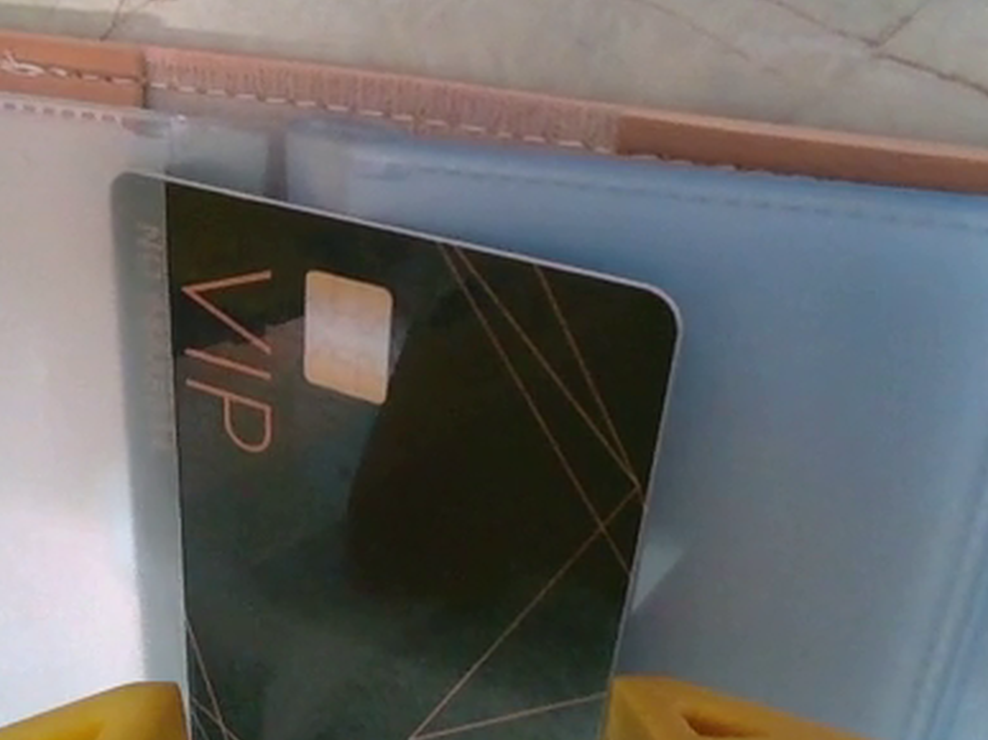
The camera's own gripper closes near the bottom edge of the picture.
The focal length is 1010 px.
Are you pointing at the dark credit card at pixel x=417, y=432 closely enough that the miss is under 0.01 metres? Answer: No
how far is the dark credit card in front of gripper along the direction its pointing Answer: About 0.010 metres
